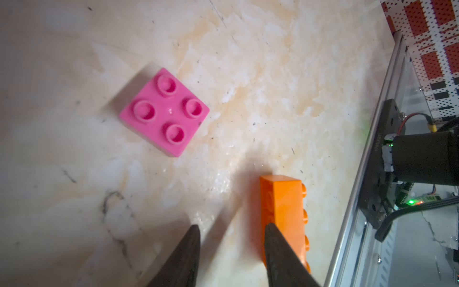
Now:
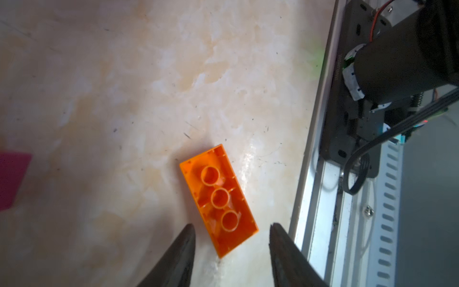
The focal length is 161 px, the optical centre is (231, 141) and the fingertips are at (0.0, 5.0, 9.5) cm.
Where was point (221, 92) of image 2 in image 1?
[316, 127]
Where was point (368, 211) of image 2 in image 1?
[379, 258]
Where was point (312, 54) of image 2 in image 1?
[364, 125]
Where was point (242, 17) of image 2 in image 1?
[336, 78]
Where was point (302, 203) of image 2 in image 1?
[343, 237]
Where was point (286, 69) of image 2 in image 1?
[350, 128]
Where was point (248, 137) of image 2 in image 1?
[324, 169]
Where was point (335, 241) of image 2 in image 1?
[355, 277]
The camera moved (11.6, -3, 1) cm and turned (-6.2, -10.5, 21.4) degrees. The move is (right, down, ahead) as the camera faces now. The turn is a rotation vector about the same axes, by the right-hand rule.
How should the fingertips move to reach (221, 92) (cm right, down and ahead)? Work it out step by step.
Match in image 1: (316, 127)
Lens distortion: small
Without the rotation = (316, 127) rotated by (6.2, 10.5, -21.4) degrees = (344, 66)
Shift in x = 344 - 221 = 123 px
Pixels from centre = 344 - 231 = 113 px
Depth = (focal length * move right - pixels from centre * move ahead) / shift = (161 * 11.6 - 113 * 1) / 123 = (1867.6 - 113) / 123 = 1754.6 / 123 = 14.3 cm
Right of the camera ≈ -0.9 cm
Down from the camera ≈ -4.1 cm
Offset = (right, down, depth) - fingertips = (-0.9, -4.1, 14.3) - (0.0, 5.0, 9.5) = (-0.9, -9.1, 4.8) cm
Between the fingers? no
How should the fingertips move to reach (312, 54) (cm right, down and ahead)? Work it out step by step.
Match in image 1: (364, 125)
Lens distortion: small
Without the rotation = (364, 125) rotated by (6.2, 10.5, -21.4) degrees = (406, 37)
Shift in x = 406 - 312 = 94 px
Pixels from centre = 406 - 231 = 175 px
Depth = (focal length * move right - pixels from centre * move ahead) / shift = (161 * 11.6 - 175 * 1) / 94 = (1867.6 - 175) / 94 = 1692.6 / 94 = 18.0 cm
Right of the camera ≈ 9.0 cm
Down from the camera ≈ -9.1 cm
Offset = (right, down, depth) - fingertips = (9.0, -9.1, 18.0) - (0.0, 5.0, 9.5) = (9.0, -14.1, 8.5) cm
Between the fingers? no
